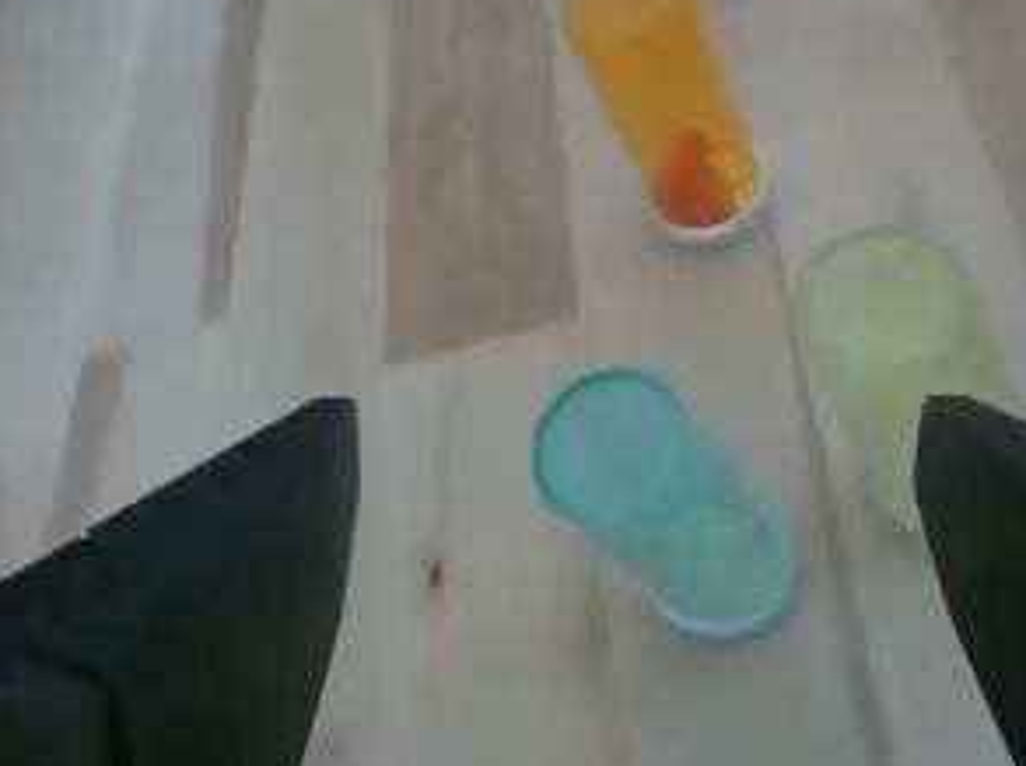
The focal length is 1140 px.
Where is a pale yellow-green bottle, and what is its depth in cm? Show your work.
Pixel: (898, 344)
Edge pixels: (832, 405), (985, 335)
Apparent span = √((985 − 832)² + (405 − 335)²) = 168 px
Real span ≈ 2.2 cm
Depth = focal length × real span / apparent span = 1140 × 2.2 / 168 = 14.9 cm
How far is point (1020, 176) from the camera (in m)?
0.219
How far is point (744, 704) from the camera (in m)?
0.186
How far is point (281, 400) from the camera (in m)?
0.258
